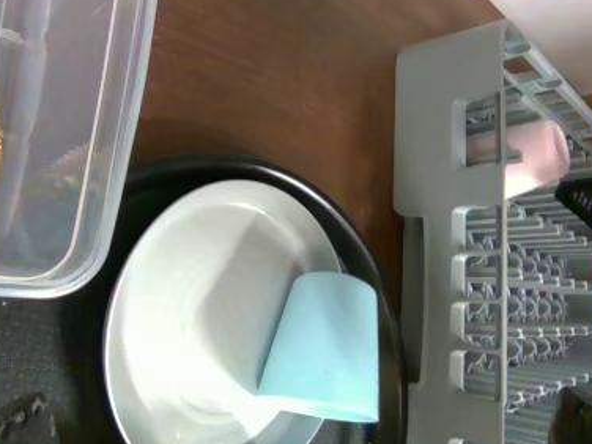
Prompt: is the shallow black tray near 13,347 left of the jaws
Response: Yes.

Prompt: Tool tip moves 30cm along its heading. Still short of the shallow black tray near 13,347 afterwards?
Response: No.

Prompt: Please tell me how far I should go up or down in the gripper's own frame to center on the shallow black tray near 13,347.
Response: Down: 7.8cm.

